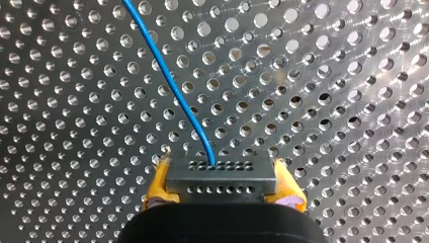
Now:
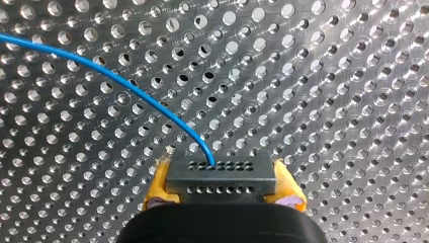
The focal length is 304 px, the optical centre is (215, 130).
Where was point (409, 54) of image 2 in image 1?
out of view
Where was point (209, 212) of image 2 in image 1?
on the gripper
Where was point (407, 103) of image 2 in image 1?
out of view
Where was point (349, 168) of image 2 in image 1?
out of view
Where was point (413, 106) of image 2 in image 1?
out of view
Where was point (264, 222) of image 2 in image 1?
on the gripper
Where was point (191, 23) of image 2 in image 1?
out of view
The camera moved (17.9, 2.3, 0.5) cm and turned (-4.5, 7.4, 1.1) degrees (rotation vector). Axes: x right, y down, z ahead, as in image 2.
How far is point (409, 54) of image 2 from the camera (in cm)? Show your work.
Same point in image 1: out of view, so can't triangulate
Depth by eye ≈ 22.0 cm
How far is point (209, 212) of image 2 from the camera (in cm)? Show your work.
Same point in image 1: it moves with the camera, so can't triangulate
Depth by eye ≈ 9.0 cm
